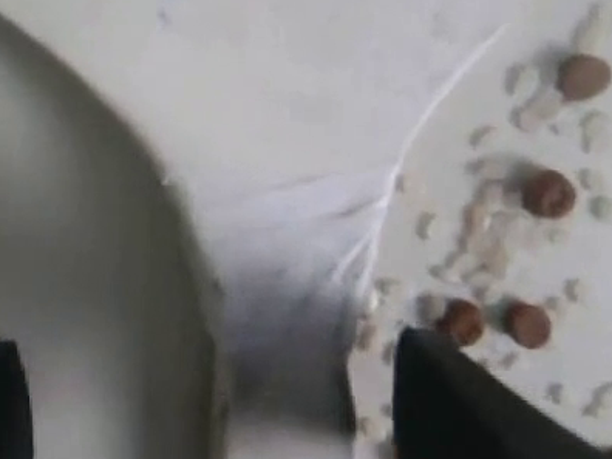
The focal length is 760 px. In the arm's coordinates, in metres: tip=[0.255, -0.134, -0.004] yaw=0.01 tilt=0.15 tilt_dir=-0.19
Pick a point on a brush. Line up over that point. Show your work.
Brush: at (237, 130)
Going straight down, the gripper lands at: (213, 390)
Gap right in the image ≈ 0.003 m
Gap up in the image ≈ 0.042 m
Image right, in the arm's axes = (cos(yaw), sin(yaw)) = (cos(0.01), sin(0.01)) = (1.000, 0.010)
Image up, in the arm's axes = (-sin(yaw), cos(yaw)) = (-0.010, 1.000)
Move = gap right × image right + gap up × image up = 0.003 × (1.000, 0.010) + 0.042 × (-0.010, 1.000) = (0.003, 0.042) m
Goal = tip + move = (0.255, -0.134) + (0.003, 0.042) = (0.258, -0.092) m
Distance to move = √(0.003² + 0.042²) = 0.042 m
Lined up before the move (within 0.02 m)? 0.042 ≥ 0.02, so no
